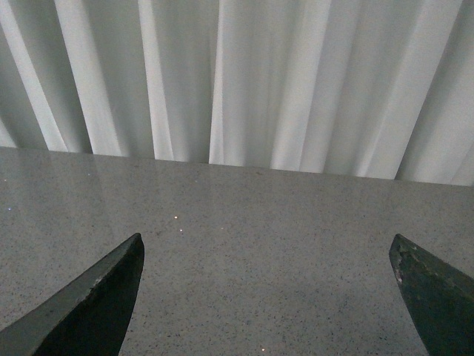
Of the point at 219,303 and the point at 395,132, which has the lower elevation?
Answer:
The one that's lower is the point at 219,303.
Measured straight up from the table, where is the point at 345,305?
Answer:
Measured up from the table, the point at 345,305 is at 0.0 cm.
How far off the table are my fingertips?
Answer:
The fingertips are 26.3 cm off the table.
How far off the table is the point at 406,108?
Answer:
Relative to the table, the height of the point at 406,108 is 17.2 cm.
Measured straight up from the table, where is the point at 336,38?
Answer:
Measured up from the table, the point at 336,38 is at 28.8 cm.
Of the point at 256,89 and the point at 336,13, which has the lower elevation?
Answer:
The one that's lower is the point at 256,89.
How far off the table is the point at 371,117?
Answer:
Relative to the table, the height of the point at 371,117 is 14.0 cm.
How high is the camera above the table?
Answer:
The camera is 33.3 cm above the table.
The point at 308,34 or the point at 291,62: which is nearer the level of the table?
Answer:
The one that's lower is the point at 291,62.
